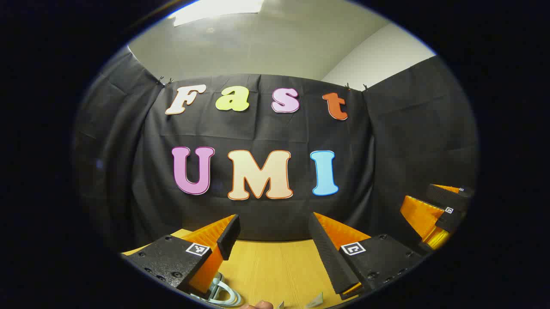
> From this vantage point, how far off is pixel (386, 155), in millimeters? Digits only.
643
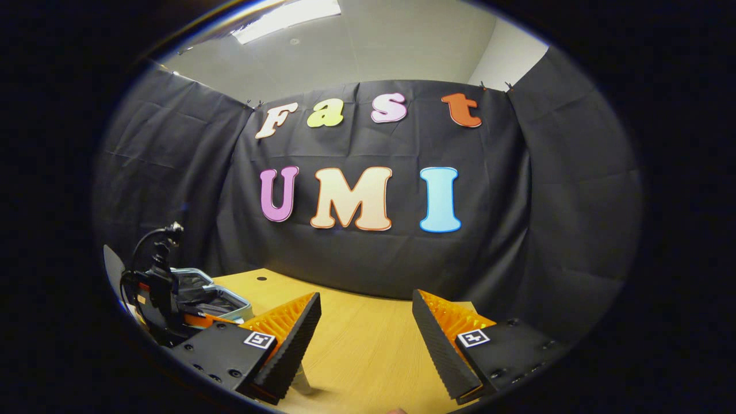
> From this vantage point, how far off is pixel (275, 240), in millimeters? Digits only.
259
